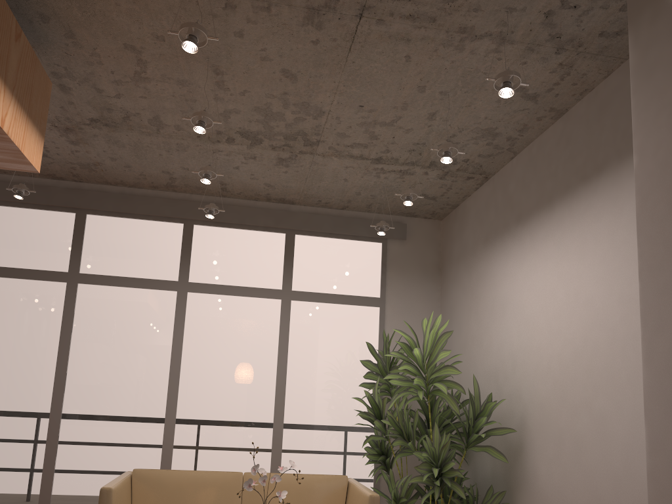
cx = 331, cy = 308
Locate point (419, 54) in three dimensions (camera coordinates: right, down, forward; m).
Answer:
(0.51, -1.48, 3.37)

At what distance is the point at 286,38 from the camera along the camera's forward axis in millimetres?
3285

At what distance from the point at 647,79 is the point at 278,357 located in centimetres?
421

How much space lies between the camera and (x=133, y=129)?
450 cm

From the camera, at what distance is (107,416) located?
17.6ft

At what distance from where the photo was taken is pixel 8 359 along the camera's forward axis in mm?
5306

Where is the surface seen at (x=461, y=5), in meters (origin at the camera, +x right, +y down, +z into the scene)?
(0.66, -1.54, 2.95)

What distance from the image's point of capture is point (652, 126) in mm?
2023

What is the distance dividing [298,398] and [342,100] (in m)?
2.92

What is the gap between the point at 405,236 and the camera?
611 centimetres

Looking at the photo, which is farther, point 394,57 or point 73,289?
point 73,289

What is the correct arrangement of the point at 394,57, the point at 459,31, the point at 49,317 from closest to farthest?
the point at 459,31 → the point at 394,57 → the point at 49,317

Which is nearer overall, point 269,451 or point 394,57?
point 394,57

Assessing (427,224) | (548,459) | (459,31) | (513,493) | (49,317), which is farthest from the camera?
(427,224)

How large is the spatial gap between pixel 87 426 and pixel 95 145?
2510 mm

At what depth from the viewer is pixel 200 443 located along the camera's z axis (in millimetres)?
5474

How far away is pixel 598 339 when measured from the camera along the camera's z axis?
340 centimetres

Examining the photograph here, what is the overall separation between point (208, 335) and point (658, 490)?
14.5ft

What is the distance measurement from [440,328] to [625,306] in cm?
144

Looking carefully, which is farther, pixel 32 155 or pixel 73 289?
pixel 73 289

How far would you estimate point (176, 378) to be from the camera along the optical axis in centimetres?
552

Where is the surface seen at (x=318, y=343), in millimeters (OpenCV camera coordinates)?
(-133, 354, 5816)

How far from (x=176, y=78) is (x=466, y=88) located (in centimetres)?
187
